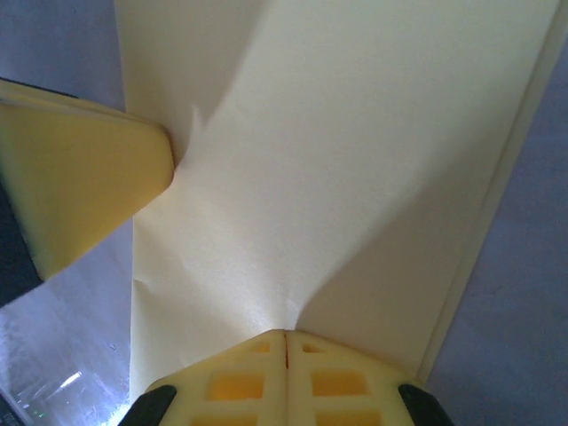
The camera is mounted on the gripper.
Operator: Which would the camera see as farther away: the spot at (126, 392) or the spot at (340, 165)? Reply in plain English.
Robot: Of the spot at (126, 392) and the spot at (340, 165), the one with the larger depth is the spot at (126, 392).
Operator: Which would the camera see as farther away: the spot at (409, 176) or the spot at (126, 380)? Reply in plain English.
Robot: Of the spot at (409, 176) and the spot at (126, 380), the one with the larger depth is the spot at (126, 380).
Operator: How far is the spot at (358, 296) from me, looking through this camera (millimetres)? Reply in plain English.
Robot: The spot at (358, 296) appears at a camera distance of 77 millimeters.
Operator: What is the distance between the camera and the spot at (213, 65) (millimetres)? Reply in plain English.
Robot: Along the camera's viewing axis, the spot at (213, 65) is 82 millimeters out.
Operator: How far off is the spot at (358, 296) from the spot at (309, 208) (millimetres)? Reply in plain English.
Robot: The actual distance between the spot at (309, 208) and the spot at (358, 296) is close to 22 millimeters.
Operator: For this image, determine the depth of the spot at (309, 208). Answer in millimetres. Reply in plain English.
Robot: The distance between the lens and the spot at (309, 208) is 78 millimeters.
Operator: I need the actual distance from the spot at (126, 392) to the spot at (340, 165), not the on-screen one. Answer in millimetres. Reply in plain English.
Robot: The spot at (126, 392) and the spot at (340, 165) are 161 millimeters apart.
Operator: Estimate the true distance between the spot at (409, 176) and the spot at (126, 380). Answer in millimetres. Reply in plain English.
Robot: A straight line from the spot at (409, 176) to the spot at (126, 380) would be 163 millimeters long.
